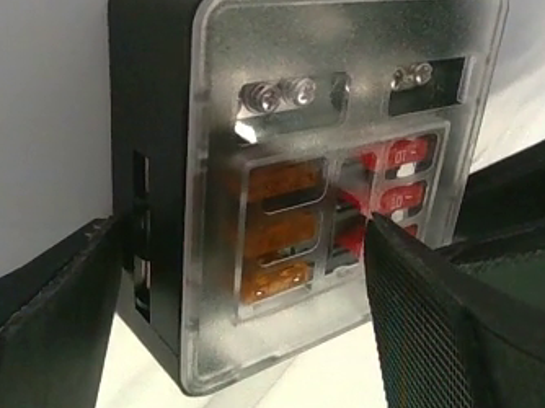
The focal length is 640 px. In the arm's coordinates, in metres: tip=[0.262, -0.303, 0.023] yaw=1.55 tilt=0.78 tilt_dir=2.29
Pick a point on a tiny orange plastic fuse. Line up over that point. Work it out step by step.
Tiny orange plastic fuse: at (261, 283)
Going straight down, the gripper lands at: (224, 216)
Gap right in the image ~ -0.004 m
Gap up in the image ~ -0.007 m
Image right, in the arm's axes = (cos(yaw), sin(yaw)) = (cos(1.55), sin(1.55)) = (0.021, 1.000)
Image up, in the arm's axes = (-sin(yaw), cos(yaw)) = (-1.000, 0.021)
Move = gap right * image right + gap up * image up = -0.004 * (0.021, 1.000) + (-0.007) * (-1.000, 0.021) = (0.007, -0.004) m
Target = tip + move = (0.262, -0.303) + (0.007, -0.004) = (0.269, -0.307) m
Length of the move = sqrt(0.007**2 + (-0.004)**2) = 0.008 m
Lined up before moving (within 0.02 m)? 0.008 < 0.02, so yes
